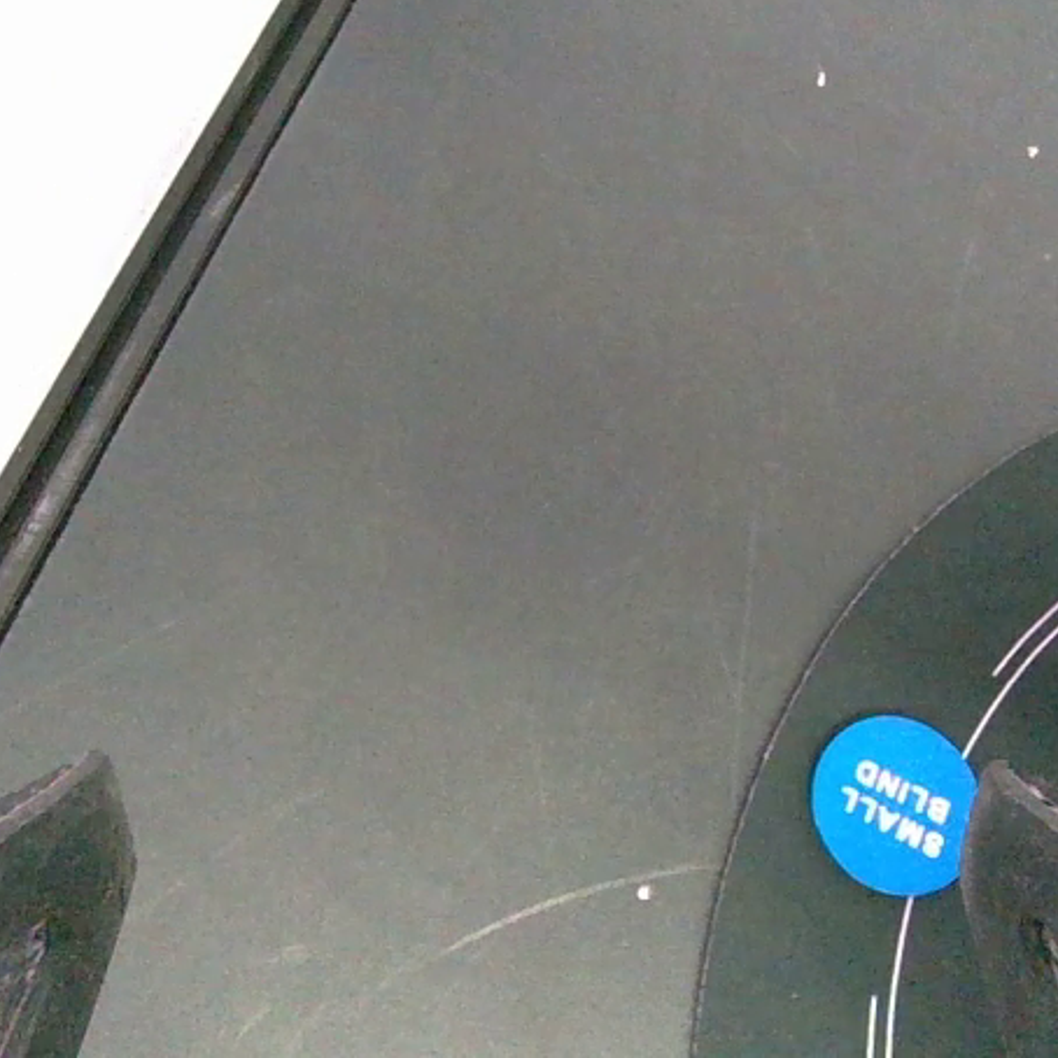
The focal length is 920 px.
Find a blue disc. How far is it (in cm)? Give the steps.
Pixel: (891, 788)
Endpoints: (872, 888), (908, 717)
Size in pixels = sqrt((908 - 872)^2 + (888 - 717)^2) = 175 px
Physical size ≈ 4.9 cm
Distance = focal length * physical size / size in pixels = 920 * 4.9 / 175 = 25.8 cm
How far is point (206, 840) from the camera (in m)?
0.255
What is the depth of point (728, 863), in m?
0.254
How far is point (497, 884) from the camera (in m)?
0.253
